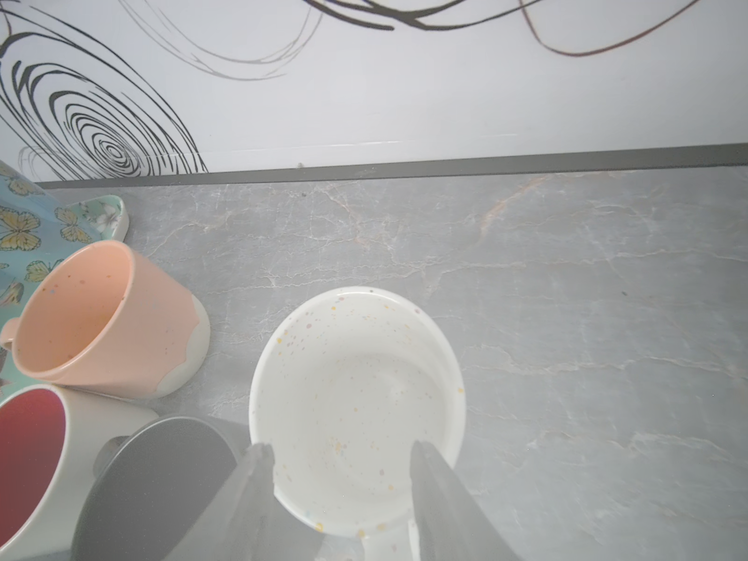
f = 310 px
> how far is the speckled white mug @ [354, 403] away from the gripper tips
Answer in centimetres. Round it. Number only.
12
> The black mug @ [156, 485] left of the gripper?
yes
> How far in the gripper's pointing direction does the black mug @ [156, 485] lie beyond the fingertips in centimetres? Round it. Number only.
4
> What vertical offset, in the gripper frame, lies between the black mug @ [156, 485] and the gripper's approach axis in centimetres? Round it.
7 down
